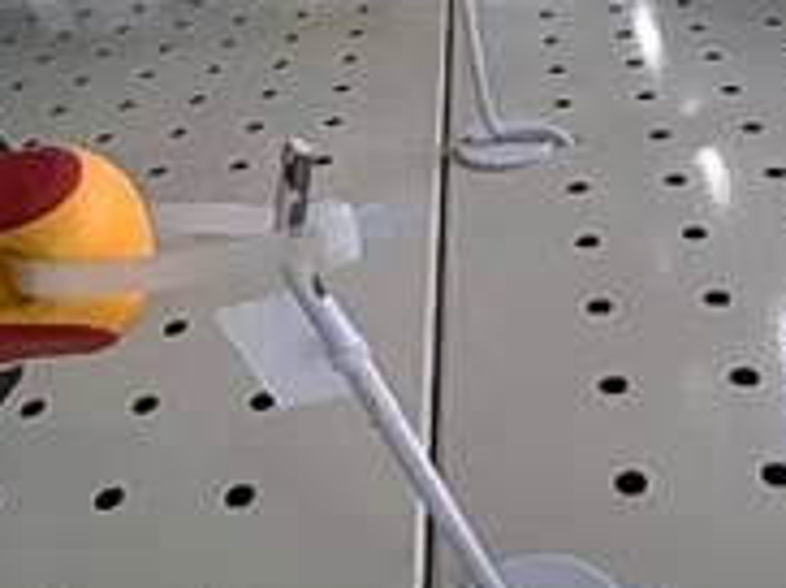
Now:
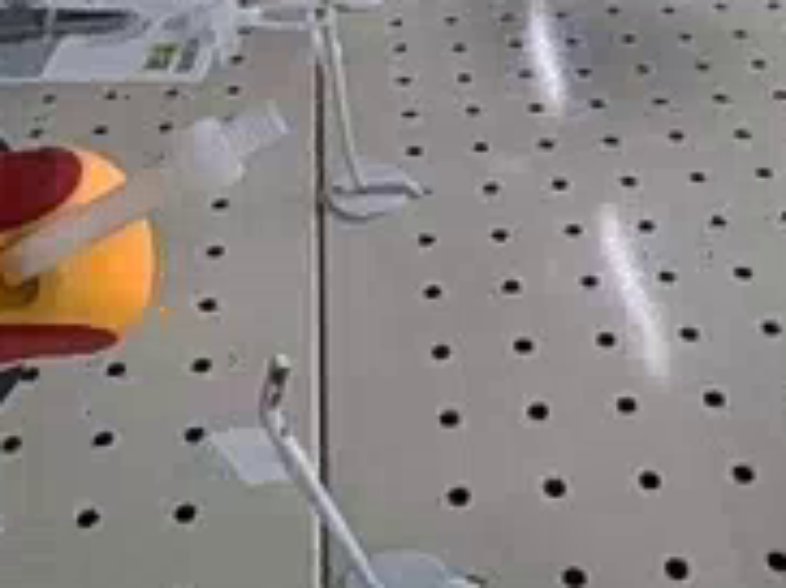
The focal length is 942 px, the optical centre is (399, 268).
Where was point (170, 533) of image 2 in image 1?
[217, 522]
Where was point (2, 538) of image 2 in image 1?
[0, 520]
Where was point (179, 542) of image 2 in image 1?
[227, 533]
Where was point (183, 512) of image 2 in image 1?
[237, 494]
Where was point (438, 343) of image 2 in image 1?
[596, 297]
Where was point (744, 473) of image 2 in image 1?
out of view
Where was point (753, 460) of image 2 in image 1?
out of view
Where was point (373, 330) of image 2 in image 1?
[508, 284]
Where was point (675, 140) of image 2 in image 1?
out of view
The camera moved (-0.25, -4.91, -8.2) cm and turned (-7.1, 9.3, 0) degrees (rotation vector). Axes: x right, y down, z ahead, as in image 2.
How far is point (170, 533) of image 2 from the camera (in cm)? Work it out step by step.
Match in image 1: (217, 522)
Lens distortion: small
Without the rotation = (217, 522) rotated by (7.1, -9.3, 0) degrees = (59, 409)
Shift in y = 409 - 533 = -124 px
Pixels from centre = 409 - 268 = 141 px
Depth = (focal length * move down - pixels from centre * move ahead) / shift = (942 * (-4.91) - 141 * (-8.2)) / (-124) = (-4625.22 - (-1156.2)) / (-124) = -3469.02 / (-124) = 28.0 cm
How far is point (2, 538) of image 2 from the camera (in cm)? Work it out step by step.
Match in image 1: (0, 520)
Lens distortion: small
Without the rotation = (0, 520) rotated by (7.1, -9.3, 0) degrees = (-182, 414)
Shift in x = -182 - 2 = -184 px
Pixels from centre = -182 - 399 = -581 px
Depth = (focal length * move right - pixels from centre * move ahead) / shift = (942 * (-0.25) - (-581) * (-8.2)) / (-184) = (-235.5 - 4764.2) / (-184) = -4999.7 / (-184) = 27.2 cm
